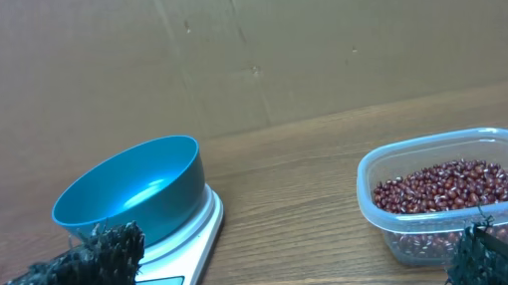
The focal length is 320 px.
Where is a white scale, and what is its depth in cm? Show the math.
Pixel: (175, 260)
Endpoints: (159, 241), (208, 258)
Span in the image = √((208 − 159)² + (258 − 241)²) = 52 px
True span ≈ 5.7 cm
Distance from the camera = focal length × true span ÷ span in the image = 320 × 5.7 ÷ 52 = 35.1 cm
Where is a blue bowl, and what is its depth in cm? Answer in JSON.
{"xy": [141, 188], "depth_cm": 44.5}
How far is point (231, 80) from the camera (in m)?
0.63
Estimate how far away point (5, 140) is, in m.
0.76
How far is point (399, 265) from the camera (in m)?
0.30
